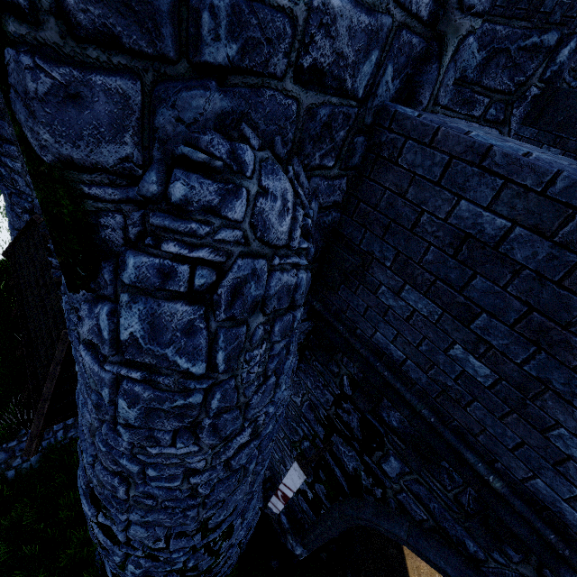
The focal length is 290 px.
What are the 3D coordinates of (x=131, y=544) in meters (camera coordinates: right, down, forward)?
(-2.42, 3.95, 4.45)

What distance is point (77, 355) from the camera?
3043mm

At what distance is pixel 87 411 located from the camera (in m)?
3.44

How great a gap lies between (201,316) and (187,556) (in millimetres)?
4658

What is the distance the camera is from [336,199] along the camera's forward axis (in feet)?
10.8

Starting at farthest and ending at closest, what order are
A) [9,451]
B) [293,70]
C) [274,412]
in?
[9,451], [274,412], [293,70]

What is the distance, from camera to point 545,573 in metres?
3.19

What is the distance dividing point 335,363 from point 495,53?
5.79 m

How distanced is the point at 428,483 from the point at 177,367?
408cm

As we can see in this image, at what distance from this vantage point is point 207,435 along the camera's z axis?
116 inches

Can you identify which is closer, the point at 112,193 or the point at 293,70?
the point at 112,193

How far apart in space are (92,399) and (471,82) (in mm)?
7318

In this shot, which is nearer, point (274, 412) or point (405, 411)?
point (405, 411)

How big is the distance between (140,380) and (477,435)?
3.24 meters

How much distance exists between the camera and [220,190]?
2008 mm

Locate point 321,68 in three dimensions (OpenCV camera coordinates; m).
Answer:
(0.25, -1.66, 2.18)

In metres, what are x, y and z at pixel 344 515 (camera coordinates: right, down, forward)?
(1.10, 4.43, 5.64)

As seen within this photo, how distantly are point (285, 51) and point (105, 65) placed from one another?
3.71 ft

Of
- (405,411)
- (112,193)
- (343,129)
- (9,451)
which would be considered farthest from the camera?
(9,451)

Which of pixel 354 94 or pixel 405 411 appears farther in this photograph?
pixel 405 411

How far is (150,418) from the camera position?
2.57 meters

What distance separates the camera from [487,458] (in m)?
2.87

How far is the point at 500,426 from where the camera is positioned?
269 centimetres
